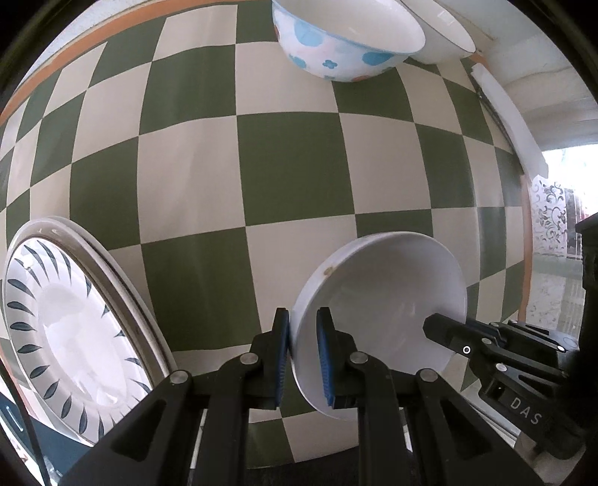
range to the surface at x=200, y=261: 13.7 centimeters
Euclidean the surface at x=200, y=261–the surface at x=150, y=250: 3.9 centimeters
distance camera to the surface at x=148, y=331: 10.0 centimeters
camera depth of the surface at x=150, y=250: 12.9 centimeters
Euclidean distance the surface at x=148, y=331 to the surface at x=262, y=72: 19.4 centimeters
